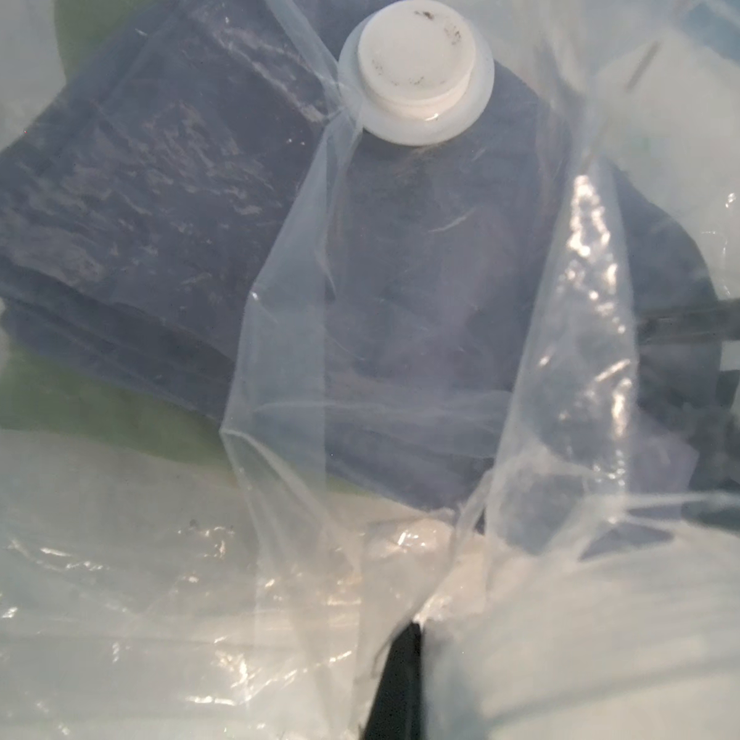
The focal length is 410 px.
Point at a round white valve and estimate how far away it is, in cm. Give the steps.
Location: (415, 57)
Endpoints: (356, 112), (479, 34)
Size in the image = √((479 - 356)² + (112 - 34)²) = 146 px
Physical size ≈ 6.0 cm
Depth = focal length · physical size / size in the image = 410 · 6.0 / 146 = 16.8 cm
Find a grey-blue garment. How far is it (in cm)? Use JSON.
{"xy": [115, 224], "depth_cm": 13.5}
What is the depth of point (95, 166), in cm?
13.9
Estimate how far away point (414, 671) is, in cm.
7.2
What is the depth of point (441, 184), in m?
0.160
